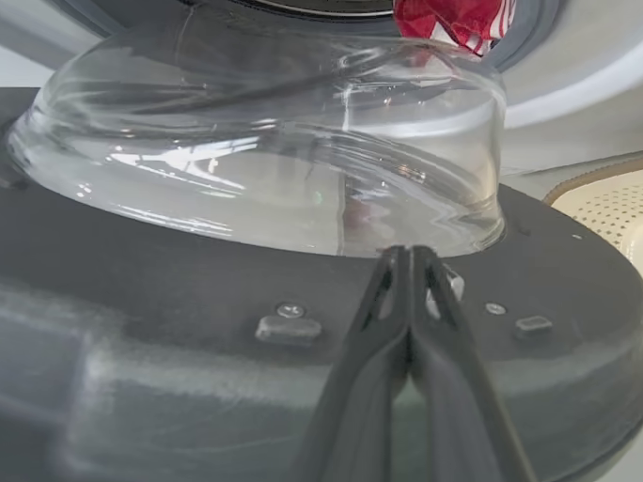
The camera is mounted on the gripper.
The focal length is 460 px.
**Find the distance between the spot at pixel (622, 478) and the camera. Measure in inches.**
17.8 in

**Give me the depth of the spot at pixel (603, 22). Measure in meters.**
0.221 m

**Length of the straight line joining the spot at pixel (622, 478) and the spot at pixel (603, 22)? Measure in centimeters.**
48.0 cm

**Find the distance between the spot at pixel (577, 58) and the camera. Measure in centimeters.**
25.7 cm

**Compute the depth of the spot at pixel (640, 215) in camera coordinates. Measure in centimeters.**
39.1 cm

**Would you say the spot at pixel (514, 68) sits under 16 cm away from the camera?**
No

